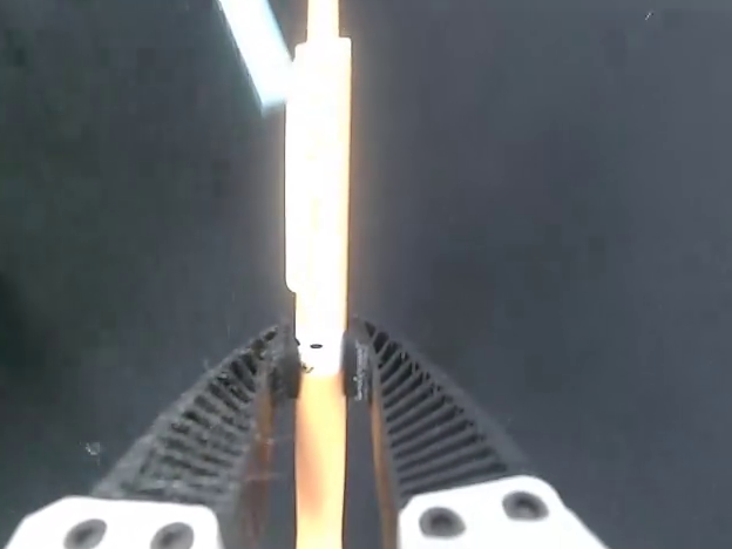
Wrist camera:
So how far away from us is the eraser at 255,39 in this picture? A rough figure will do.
~24 centimeters.
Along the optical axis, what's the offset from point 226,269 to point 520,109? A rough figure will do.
~4 centimeters.
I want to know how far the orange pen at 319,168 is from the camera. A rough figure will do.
~13 centimeters.
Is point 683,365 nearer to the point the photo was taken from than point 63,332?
Nope.
